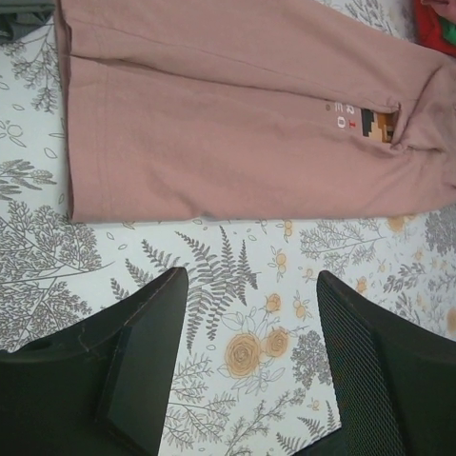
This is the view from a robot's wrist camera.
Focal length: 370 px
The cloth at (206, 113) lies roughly 21.7 centimetres from the fingertips.
